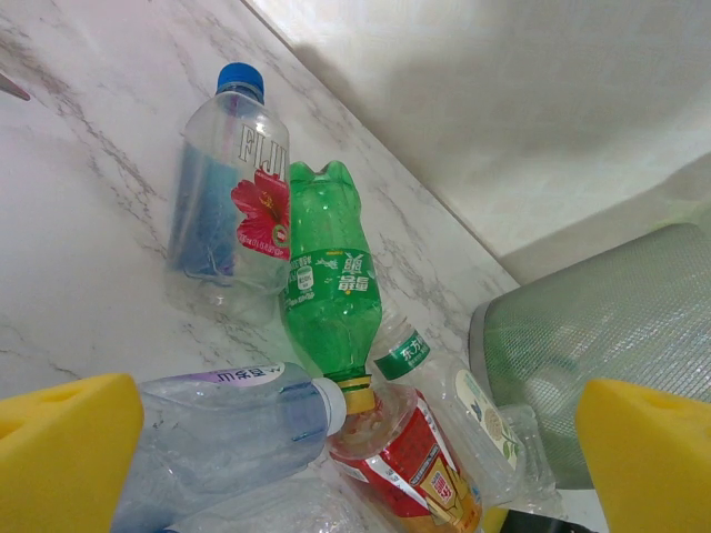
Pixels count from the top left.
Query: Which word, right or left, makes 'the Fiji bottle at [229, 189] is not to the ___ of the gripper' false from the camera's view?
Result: Left
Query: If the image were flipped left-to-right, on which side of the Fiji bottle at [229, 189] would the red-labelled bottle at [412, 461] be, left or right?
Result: Left
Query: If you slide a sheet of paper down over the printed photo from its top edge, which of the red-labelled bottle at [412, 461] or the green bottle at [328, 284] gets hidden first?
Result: The green bottle
